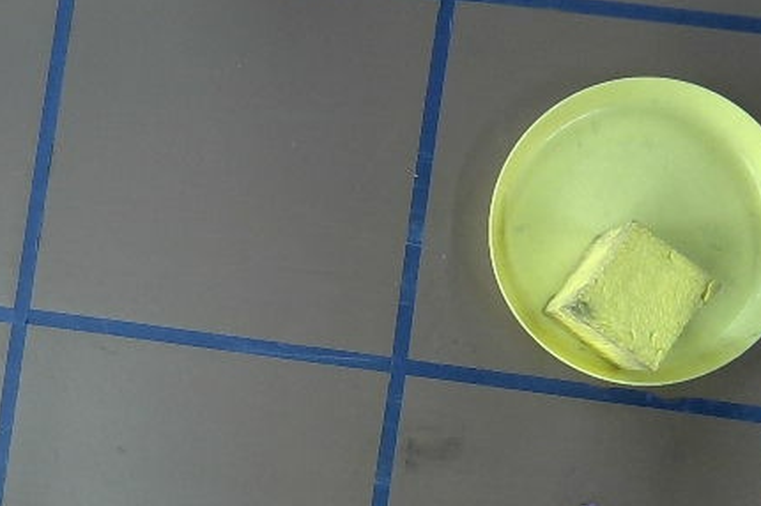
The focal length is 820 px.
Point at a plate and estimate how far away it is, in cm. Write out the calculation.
Location: (657, 153)
Endpoints: (645, 78), (645, 384)
Size in the image = 384 - 78 = 306 px
Physical size ≈ 18.4 cm
Distance = focal length × physical size / size in the image = 820 × 18.4 / 306 = 49.3 cm
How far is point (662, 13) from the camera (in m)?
0.50
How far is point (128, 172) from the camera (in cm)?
52.0
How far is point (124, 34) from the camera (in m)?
0.52
